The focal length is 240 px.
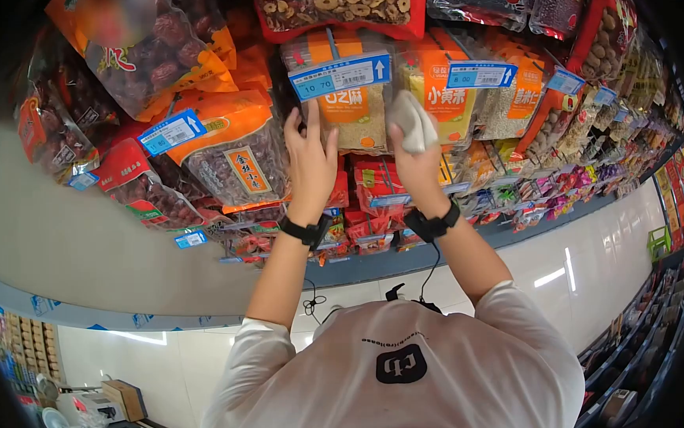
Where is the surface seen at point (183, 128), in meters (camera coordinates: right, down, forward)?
(-0.182, -0.098, 0.222)

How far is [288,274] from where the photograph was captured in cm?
37.1

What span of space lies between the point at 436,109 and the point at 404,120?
0.253 feet

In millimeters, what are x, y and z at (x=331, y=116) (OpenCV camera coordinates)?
(-17, -156, 366)

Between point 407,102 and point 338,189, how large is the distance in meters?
0.366

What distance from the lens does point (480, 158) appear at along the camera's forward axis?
631 millimetres

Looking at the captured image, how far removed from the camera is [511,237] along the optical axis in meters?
1.265

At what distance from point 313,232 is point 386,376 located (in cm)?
24.9

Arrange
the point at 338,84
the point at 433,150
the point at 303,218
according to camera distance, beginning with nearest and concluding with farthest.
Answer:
the point at 338,84
the point at 433,150
the point at 303,218

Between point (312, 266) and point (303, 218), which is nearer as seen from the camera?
point (303, 218)

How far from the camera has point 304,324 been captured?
135.9cm

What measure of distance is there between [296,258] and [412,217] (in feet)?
0.697

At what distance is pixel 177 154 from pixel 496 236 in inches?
62.72

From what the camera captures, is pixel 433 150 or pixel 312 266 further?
pixel 312 266

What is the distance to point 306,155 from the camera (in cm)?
35.4

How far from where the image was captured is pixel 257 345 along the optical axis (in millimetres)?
292

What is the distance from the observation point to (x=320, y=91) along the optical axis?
0.756 feet

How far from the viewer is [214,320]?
0.748 meters

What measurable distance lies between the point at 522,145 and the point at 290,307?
0.652 m

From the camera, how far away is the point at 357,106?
13.33 inches

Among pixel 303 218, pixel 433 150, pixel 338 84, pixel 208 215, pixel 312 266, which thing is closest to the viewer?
pixel 338 84

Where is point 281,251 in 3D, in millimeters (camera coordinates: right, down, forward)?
(-96, 59, 370)

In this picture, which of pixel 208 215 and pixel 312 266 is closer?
pixel 208 215
